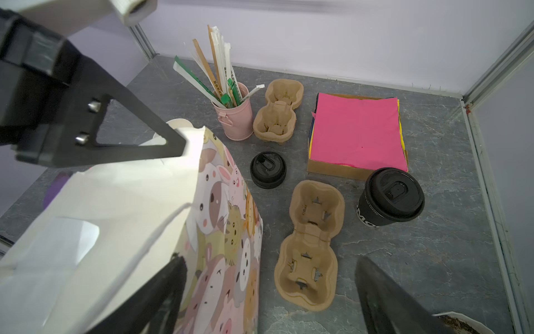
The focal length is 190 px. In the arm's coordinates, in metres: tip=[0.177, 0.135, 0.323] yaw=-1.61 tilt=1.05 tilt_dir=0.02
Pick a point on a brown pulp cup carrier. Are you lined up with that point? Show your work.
Brown pulp cup carrier: pixel (311, 240)
Spot straight below the gripper: (283, 287)
Offset right in the image ≈ 0.056 m
Offset up in the image ≈ 0.072 m
Image right, in the arm's axes = (cos(yaw), sin(yaw)) = (cos(-1.61), sin(-1.61)) = (-0.039, -0.999)
Image up, in the arm's axes = (-sin(yaw), cos(yaw)) = (0.999, -0.039)
Move = offset right × image right + offset up × image up = 0.056 × (-0.039, -0.999) + 0.072 × (0.999, -0.039) = (0.070, -0.059) m
New position = tip + move = (0.177, 0.135) + (0.070, -0.059) = (0.247, 0.076) m
Distance to move = √(0.070² + (-0.059)²) = 0.092 m
Lined up (within 0.02 m)? 0.092 ≥ 0.02, so no
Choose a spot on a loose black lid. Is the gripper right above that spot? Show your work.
Loose black lid: pixel (268, 169)
Spot straight below the gripper: (283, 287)
Offset right in the image ≈ -0.029 m
Offset up in the image ≈ 0.223 m
Image right, in the arm's axes = (cos(yaw), sin(yaw)) = (cos(-1.61), sin(-1.61)) = (-0.039, -0.999)
Image up, in the arm's axes = (-sin(yaw), cos(yaw)) = (0.999, -0.039)
Move = offset right × image right + offset up × image up = -0.029 × (-0.039, -0.999) + 0.223 × (0.999, -0.039) = (0.224, 0.020) m
New position = tip + move = (0.177, 0.135) + (0.224, 0.020) = (0.401, 0.155) m
Distance to move = √(0.224² + 0.020²) = 0.225 m
Lined up (within 0.02 m)? 0.225 ≥ 0.02, so no
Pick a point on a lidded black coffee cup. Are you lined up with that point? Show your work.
Lidded black coffee cup: pixel (390, 196)
Spot straight below the gripper: (283, 287)
Offset right in the image ≈ 0.181 m
Offset up in the image ≈ 0.119 m
Image right, in the arm's axes = (cos(yaw), sin(yaw)) = (cos(-1.61), sin(-1.61)) = (-0.039, -0.999)
Image up, in the arm's axes = (-sin(yaw), cos(yaw)) = (0.999, -0.039)
Move = offset right × image right + offset up × image up = 0.181 × (-0.039, -0.999) + 0.119 × (0.999, -0.039) = (0.112, -0.185) m
New position = tip + move = (0.177, 0.135) + (0.112, -0.185) = (0.289, -0.050) m
Distance to move = √(0.112² + (-0.185)²) = 0.216 m
Lined up (within 0.02 m)? 0.216 ≥ 0.02, so no
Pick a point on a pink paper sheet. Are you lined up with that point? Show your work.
Pink paper sheet: pixel (358, 133)
Spot straight below the gripper: (283, 287)
Offset right in the image ≈ 0.194 m
Offset up in the image ≈ 0.301 m
Image right, in the arm's axes = (cos(yaw), sin(yaw)) = (cos(-1.61), sin(-1.61)) = (-0.039, -0.999)
Image up, in the arm's axes = (-sin(yaw), cos(yaw)) = (0.999, -0.039)
Move = offset right × image right + offset up × image up = 0.194 × (-0.039, -0.999) + 0.301 × (0.999, -0.039) = (0.293, -0.206) m
New position = tip + move = (0.177, 0.135) + (0.293, -0.206) = (0.470, -0.071) m
Distance to move = √(0.293² + (-0.206)²) = 0.358 m
Lined up (within 0.02 m)? 0.358 ≥ 0.02, so no
